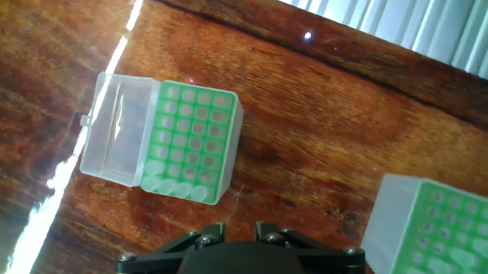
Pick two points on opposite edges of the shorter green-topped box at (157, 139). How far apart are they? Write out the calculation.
Physical size ~ 12.1 cm
Edge pixels: (148, 191), (169, 81)
Size in pixels = sqrt((169 - 148)**2 + (191 - 81)**2) = 112 px
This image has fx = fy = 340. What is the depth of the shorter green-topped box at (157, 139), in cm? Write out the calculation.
Depth = focal length * physical size / size in pixels = 340 * 12.1 / 112 = 36.7 cm
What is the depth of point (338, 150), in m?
0.499
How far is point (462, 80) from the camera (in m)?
0.492
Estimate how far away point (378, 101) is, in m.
0.498
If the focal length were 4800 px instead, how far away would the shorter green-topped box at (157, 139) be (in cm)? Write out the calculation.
Depth = focal length * physical size / size in pixels = 4800 * 12.1 / 112 = 518.6 cm
